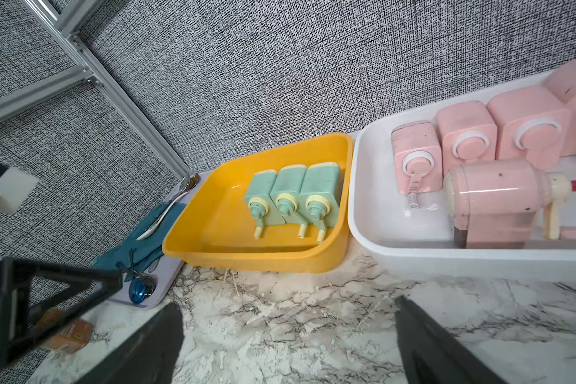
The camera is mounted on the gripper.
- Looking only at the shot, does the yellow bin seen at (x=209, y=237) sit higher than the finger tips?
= yes
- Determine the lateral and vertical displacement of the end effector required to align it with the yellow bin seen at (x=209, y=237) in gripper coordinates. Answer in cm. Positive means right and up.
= [-18.0, -21.9]
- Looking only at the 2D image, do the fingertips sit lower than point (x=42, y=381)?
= no
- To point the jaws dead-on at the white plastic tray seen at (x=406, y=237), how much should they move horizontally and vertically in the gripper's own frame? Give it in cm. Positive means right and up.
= [15.7, -9.5]
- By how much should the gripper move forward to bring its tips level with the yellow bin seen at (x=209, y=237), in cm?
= 33.6
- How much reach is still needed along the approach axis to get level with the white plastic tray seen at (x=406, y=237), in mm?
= 177
